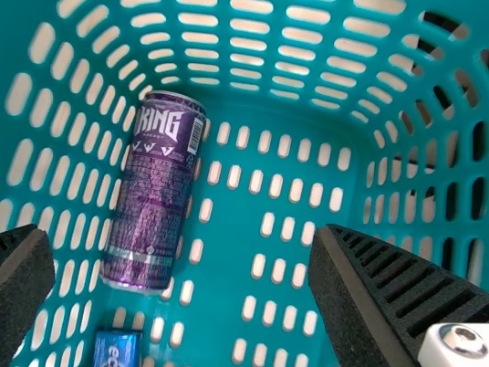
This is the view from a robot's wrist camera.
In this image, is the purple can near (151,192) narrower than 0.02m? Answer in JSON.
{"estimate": false}
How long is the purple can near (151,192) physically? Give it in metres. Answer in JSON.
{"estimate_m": 0.15}
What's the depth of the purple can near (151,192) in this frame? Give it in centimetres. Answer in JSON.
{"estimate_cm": 27}
